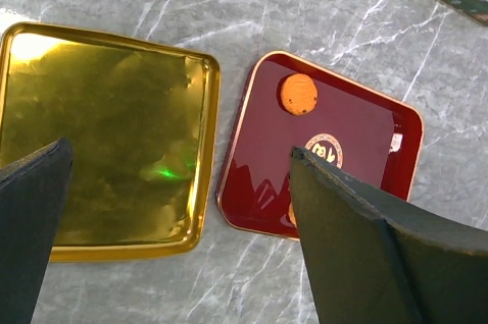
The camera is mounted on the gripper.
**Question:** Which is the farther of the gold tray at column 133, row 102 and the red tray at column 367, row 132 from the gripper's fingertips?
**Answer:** the red tray

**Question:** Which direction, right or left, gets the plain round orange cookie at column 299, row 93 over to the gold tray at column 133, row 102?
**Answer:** left

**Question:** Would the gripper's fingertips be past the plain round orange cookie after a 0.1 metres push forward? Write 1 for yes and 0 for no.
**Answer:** 0

